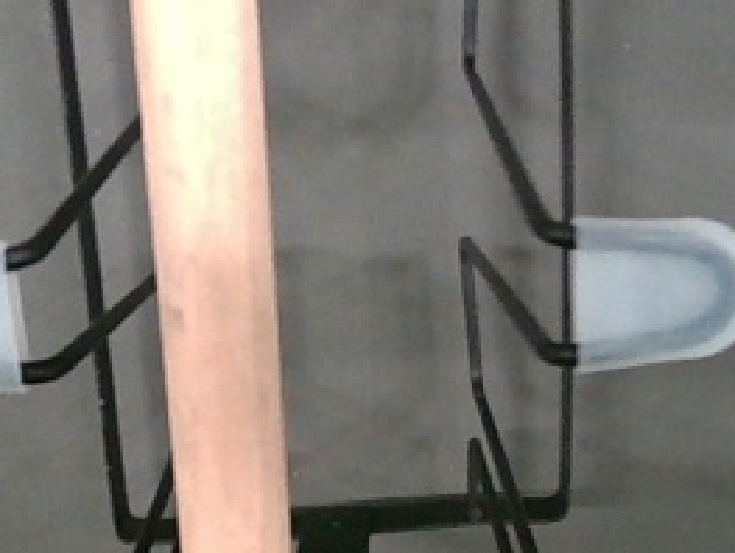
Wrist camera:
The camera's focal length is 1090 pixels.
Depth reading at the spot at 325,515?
32.8 cm
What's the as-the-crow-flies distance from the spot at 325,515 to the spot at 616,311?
18.3 cm
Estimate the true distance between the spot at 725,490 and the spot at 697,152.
10.7 cm
